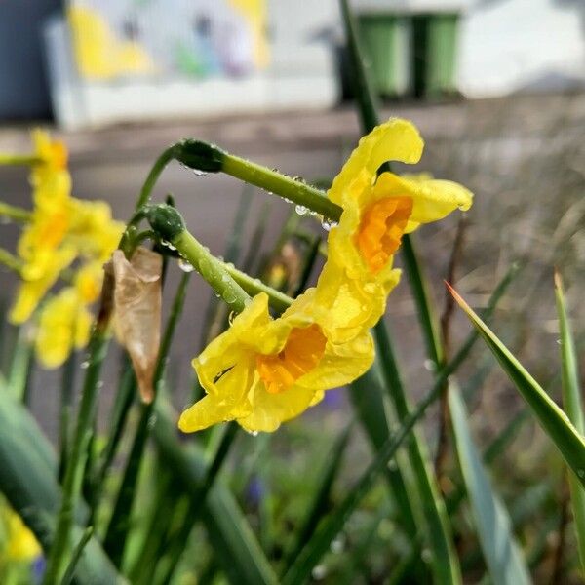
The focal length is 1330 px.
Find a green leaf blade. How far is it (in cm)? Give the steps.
Position in the image: (486, 506)
Edges: (452, 385), (513, 584)
Size in the image = sqrt((513 - 452)^2 + (584 - 385)^2) = 208 px
Physical size: about 5.1 cm
Depth = focal length * physical size / size in the image = 1330 * 5.1 / 208 = 32.6 cm
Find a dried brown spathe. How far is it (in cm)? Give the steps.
Position in the image: (139, 311)
Edges: (136, 251), (145, 401)
Size in the image = sqrt((145 - 136)^2 + (401 - 251)^2) = 150 px
Physical size: about 3.0 cm
Depth = focal length * physical size / size in the image = 1330 * 3.0 / 150 = 26.6 cm
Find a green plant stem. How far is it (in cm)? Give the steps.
Position in the image: (141, 437)
Edges: (112, 560), (185, 273)
Size in the image = sqrt((185 - 112)^2 + (560 - 273)^2) = 296 px
Physical size: about 7.3 cm
Depth = focal length * physical size / size in the image = 1330 * 7.3 / 296 = 32.8 cm
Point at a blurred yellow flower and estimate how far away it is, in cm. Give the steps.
Position in the image: (376, 225)
Edges: (335, 340), (413, 126)
Size in the image = sqrt((413 - 335)^2 + (340 - 126)^2) = 228 px
Physical size: about 4.0 cm
Depth = focal length * physical size / size in the image = 1330 * 4.0 / 228 = 23.3 cm
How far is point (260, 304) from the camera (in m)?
0.22
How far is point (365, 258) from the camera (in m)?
0.23
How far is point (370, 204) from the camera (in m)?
0.24
